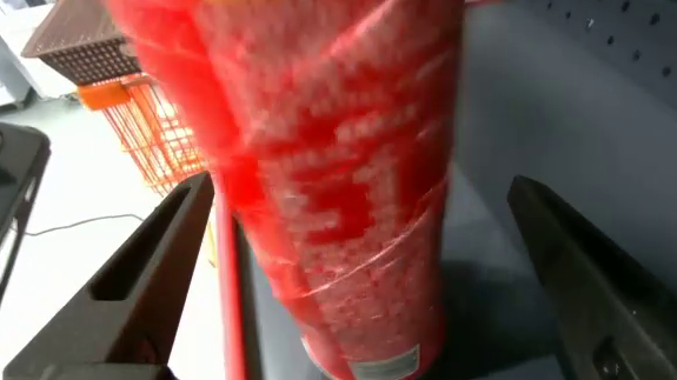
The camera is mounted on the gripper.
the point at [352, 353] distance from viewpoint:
5 in.
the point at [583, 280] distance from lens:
3 in.
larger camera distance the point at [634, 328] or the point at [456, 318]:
The point at [456, 318].
